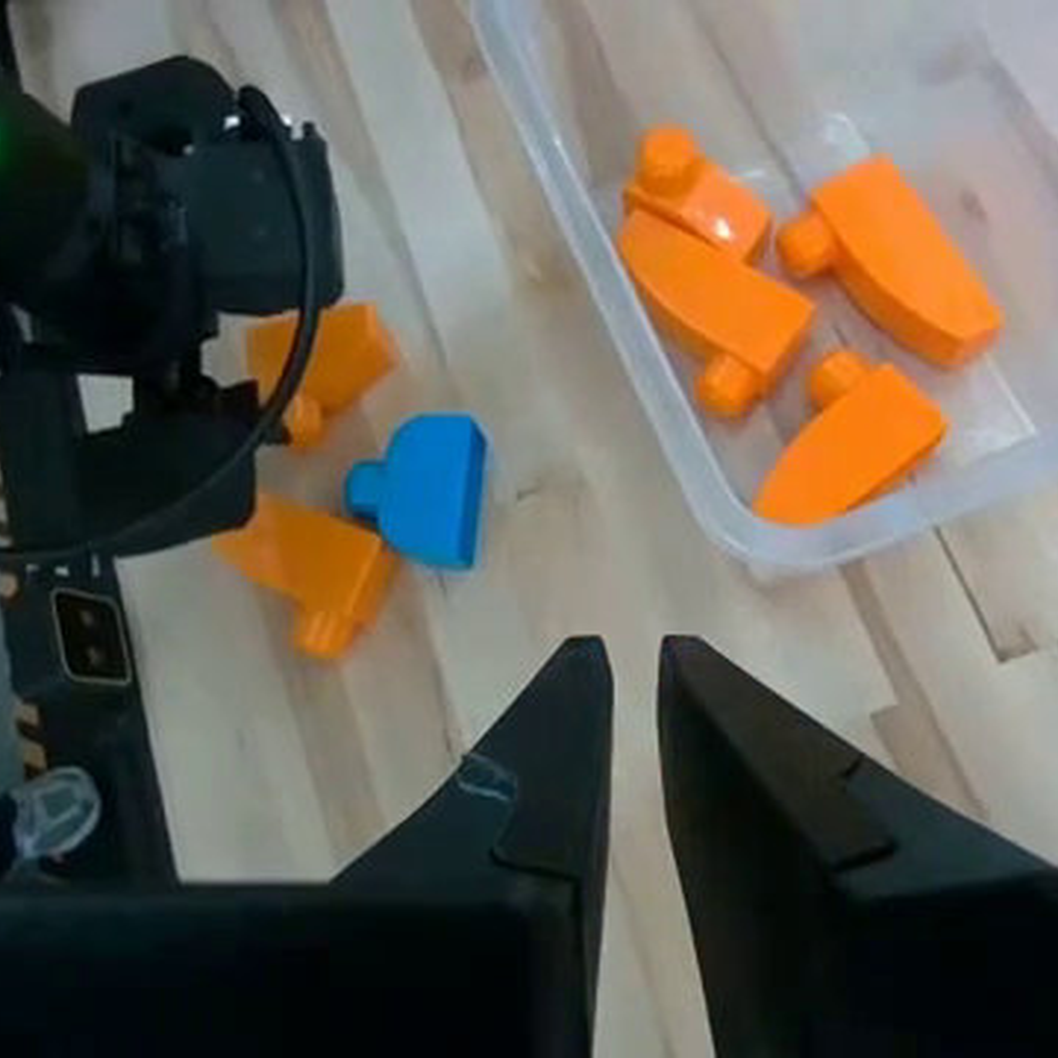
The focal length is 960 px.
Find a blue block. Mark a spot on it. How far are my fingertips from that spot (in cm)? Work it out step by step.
Where the fingertips would meet: at (653, 683), depth: about 10.9 cm
Blue block: at (409, 495), depth: about 41.6 cm
Ahead = object depth - fingertip depth = 41.6 - 10.9 = 30.7 cm
Right of the fingertips: about -7.6 cm
Down from the fingertips: about -3.0 cm
Total distance = sqrt(ahead^2 + right^2 + down^2) = sqrt(30.7^2 + (-7.6)^2 + (-3.0)^2) = 31.8 cm
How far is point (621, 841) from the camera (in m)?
0.394
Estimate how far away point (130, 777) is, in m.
0.431
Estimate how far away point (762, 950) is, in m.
0.072
